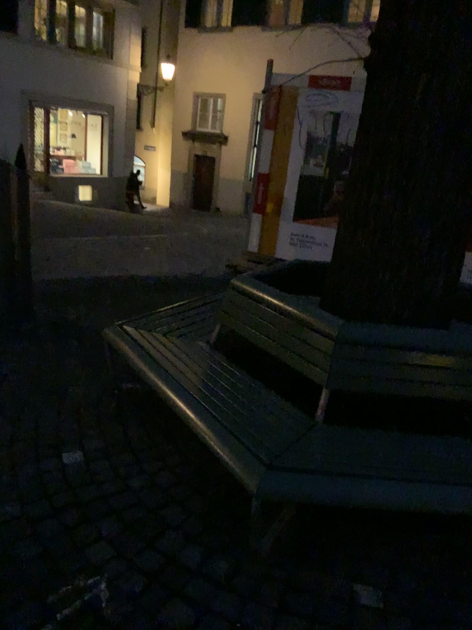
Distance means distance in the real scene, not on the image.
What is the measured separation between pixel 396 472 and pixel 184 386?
854 mm

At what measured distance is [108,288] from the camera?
15.6 ft

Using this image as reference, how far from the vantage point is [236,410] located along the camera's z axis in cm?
198

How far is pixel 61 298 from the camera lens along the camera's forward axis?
14.3 ft

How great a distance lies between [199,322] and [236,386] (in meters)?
0.92

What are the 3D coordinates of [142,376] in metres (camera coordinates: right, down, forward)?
(-0.40, 0.30, 2.27)

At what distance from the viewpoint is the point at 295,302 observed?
7.86 ft

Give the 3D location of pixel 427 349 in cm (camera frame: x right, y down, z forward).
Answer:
(74, 16, 201)

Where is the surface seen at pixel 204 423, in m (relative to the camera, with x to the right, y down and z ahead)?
(-0.11, 0.41, 1.86)

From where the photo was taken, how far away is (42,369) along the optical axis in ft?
10.0

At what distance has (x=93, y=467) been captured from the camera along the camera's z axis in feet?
7.06

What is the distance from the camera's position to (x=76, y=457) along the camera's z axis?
2.21 metres

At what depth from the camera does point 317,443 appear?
1837mm

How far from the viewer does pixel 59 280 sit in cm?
475
